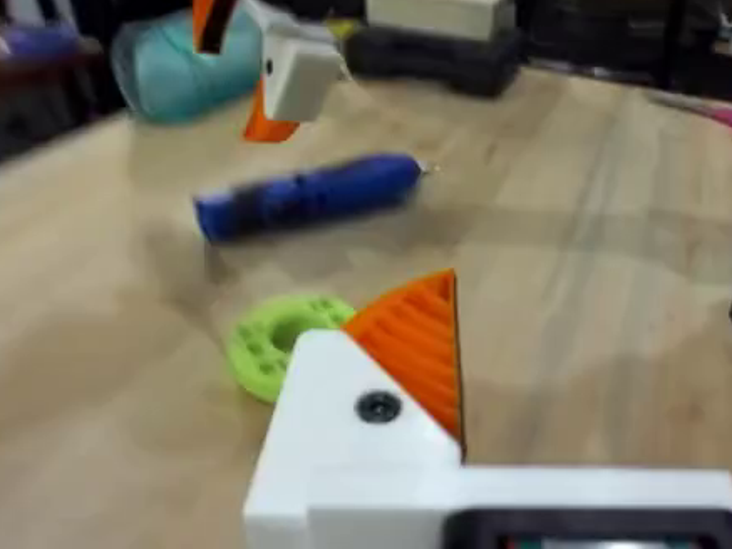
<question>will need to grip the thick bright-blue cylindrical screwdriver at (344, 189), how wide is it</question>
<answer>4.4 centimetres</answer>
<question>How much does the thick bright-blue cylindrical screwdriver at (344, 189) measure along its longest side?</question>
<answer>20.3 centimetres</answer>
<question>Camera distance of the thick bright-blue cylindrical screwdriver at (344, 189)?</question>
<answer>54.3 centimetres</answer>
